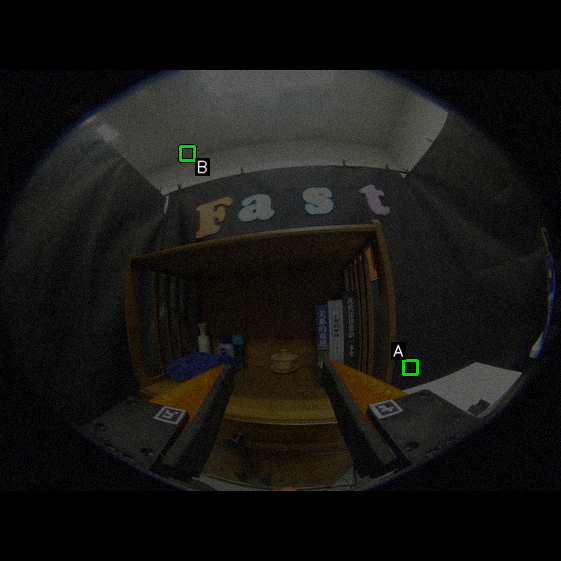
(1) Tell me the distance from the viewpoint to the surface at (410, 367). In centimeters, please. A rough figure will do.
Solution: 90
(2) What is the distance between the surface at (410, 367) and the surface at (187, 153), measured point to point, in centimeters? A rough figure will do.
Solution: 309
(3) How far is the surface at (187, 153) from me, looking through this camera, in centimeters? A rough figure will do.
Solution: 156
